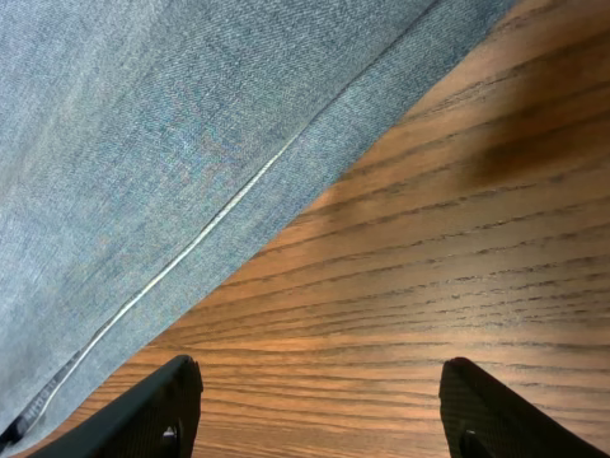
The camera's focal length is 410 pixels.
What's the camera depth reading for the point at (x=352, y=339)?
approximately 165 mm

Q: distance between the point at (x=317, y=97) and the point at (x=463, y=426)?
approximately 92 mm

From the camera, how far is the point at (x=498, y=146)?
approximately 113 mm

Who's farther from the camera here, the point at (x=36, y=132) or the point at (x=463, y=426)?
the point at (x=36, y=132)

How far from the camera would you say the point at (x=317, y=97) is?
approximately 121 mm

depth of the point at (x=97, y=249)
approximately 196 mm

